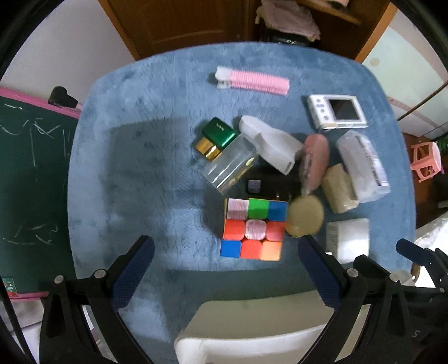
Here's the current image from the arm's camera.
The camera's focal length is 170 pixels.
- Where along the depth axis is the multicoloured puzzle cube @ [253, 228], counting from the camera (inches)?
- 5.6 inches.
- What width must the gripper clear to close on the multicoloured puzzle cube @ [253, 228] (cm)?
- 5.3 centimeters.
